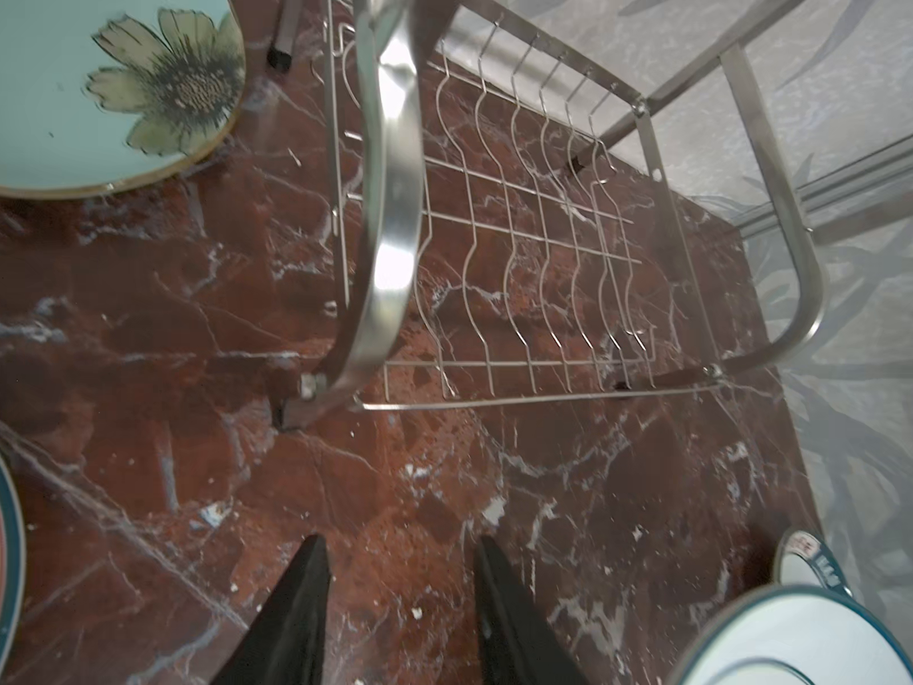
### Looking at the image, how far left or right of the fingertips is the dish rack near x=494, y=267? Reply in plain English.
To be in line with the dish rack near x=494, y=267, the fingertips should slide 7.7 centimeters right.

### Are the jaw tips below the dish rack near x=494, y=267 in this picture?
Yes.

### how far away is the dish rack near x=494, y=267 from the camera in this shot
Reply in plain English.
The camera is separated from the dish rack near x=494, y=267 by 32.2 centimeters.

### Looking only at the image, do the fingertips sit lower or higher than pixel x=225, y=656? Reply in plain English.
In the image, the fingertips appear higher than pixel x=225, y=656.

